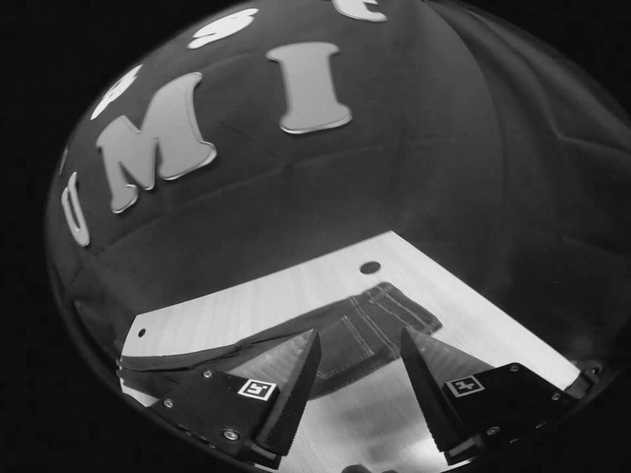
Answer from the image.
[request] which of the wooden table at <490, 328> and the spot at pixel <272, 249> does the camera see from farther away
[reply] the spot at pixel <272, 249>
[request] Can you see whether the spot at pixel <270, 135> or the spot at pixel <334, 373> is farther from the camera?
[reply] the spot at pixel <270, 135>
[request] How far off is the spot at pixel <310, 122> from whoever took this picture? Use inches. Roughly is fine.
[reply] about 16 in
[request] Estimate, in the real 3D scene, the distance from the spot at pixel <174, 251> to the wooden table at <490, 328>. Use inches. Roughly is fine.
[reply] about 29 in
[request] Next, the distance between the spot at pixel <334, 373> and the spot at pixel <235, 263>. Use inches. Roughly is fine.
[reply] about 16 in
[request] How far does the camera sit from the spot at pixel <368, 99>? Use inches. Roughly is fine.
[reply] about 17 in
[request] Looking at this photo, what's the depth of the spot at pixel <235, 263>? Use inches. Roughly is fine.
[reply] about 22 in
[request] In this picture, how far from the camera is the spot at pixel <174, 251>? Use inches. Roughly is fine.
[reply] about 19 in
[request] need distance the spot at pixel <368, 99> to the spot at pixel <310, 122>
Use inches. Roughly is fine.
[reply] about 7 in
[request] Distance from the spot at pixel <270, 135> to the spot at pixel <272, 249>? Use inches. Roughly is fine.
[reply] about 13 in
